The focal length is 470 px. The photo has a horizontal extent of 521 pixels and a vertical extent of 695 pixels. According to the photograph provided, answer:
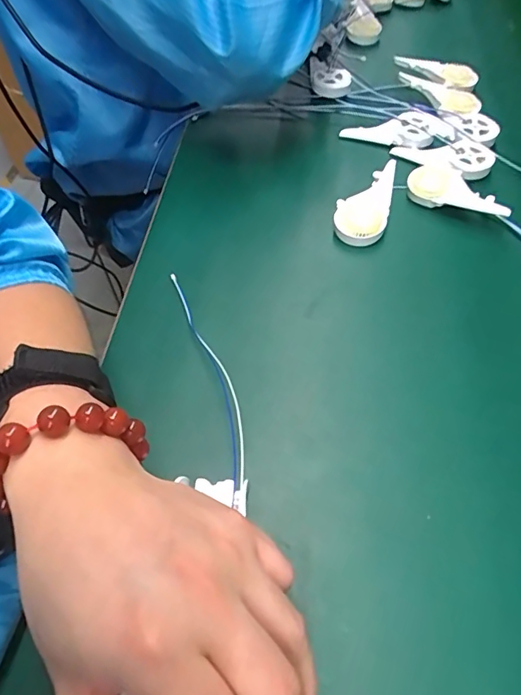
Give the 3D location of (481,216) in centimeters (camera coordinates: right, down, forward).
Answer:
(19.5, -11.5, 41.7)

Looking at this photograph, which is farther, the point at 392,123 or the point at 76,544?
the point at 392,123

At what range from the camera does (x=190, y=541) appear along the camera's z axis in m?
0.189

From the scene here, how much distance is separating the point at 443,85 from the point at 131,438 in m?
0.515

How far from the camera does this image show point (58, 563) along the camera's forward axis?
17.7cm

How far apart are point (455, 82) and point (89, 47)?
41.1 centimetres

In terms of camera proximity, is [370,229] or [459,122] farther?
[459,122]

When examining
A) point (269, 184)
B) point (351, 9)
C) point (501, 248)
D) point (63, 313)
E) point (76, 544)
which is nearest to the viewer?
point (76, 544)

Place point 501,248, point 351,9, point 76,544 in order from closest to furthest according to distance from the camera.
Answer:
1. point 76,544
2. point 501,248
3. point 351,9

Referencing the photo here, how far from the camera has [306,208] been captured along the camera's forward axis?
43.7 cm

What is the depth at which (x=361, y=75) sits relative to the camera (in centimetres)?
54.4

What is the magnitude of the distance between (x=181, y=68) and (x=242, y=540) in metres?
0.421

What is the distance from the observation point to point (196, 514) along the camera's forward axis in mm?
204

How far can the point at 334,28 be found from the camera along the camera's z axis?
2.084ft

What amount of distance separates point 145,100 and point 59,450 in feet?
1.481

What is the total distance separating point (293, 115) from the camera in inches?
21.02

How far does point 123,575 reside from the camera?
172 millimetres

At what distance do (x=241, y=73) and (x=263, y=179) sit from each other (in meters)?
0.096

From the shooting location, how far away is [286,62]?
423mm

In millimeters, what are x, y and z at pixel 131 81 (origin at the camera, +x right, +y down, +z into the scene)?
(-142, -291, 519)

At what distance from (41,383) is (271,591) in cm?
14.5

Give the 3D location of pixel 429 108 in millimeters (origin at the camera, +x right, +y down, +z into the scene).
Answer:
(184, -260, 516)

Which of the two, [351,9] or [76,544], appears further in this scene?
[351,9]
